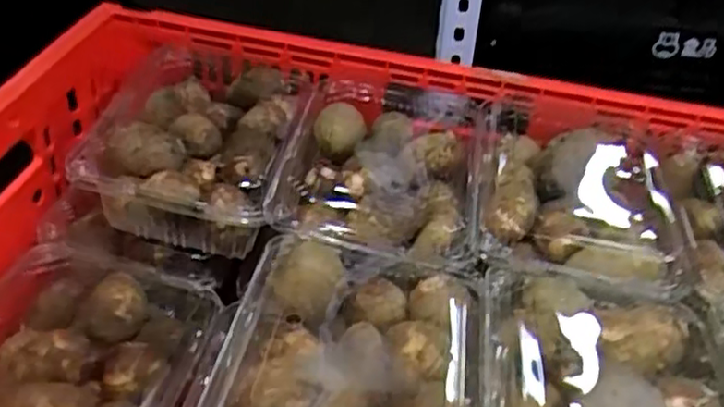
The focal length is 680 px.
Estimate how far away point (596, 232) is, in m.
0.42
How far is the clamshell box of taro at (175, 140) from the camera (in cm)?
47.8
